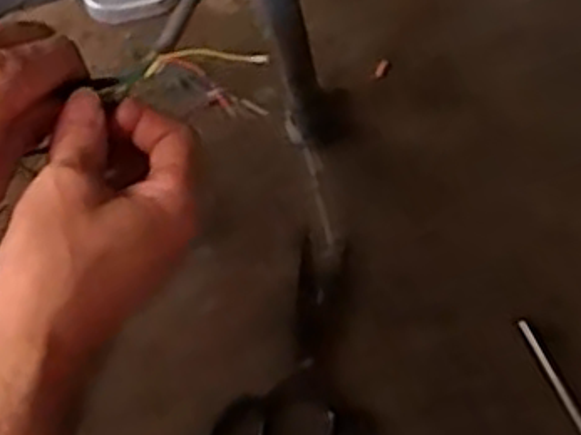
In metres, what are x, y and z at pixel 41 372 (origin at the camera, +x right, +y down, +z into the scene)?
(-0.090, 0.056, 0.337)

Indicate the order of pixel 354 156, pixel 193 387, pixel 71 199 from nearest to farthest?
pixel 71 199
pixel 193 387
pixel 354 156

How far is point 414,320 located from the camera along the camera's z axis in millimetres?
680

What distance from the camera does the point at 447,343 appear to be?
67.6cm

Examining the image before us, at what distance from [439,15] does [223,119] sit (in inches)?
7.72

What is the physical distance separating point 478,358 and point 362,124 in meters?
0.19

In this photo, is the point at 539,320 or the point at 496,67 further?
the point at 496,67

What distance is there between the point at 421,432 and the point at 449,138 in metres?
0.23

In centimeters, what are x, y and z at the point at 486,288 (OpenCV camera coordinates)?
(13.6, 5.1, 69.2)

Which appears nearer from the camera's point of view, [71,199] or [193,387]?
[71,199]

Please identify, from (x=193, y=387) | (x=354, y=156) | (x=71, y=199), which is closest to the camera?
(x=71, y=199)

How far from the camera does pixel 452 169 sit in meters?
0.73

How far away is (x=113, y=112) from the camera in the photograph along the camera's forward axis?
0.41 metres

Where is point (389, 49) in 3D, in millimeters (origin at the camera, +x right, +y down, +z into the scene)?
(75, -129, 767)

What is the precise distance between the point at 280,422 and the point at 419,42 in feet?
1.05

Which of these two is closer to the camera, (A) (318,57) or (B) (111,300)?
(B) (111,300)

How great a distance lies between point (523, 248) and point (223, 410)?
0.24m

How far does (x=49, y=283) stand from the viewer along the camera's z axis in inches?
13.61

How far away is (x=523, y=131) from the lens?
750 mm

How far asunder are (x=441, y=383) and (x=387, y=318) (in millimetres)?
57

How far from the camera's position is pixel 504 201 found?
721mm

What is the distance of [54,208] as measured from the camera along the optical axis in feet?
1.16

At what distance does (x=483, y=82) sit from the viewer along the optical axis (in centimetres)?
76.5
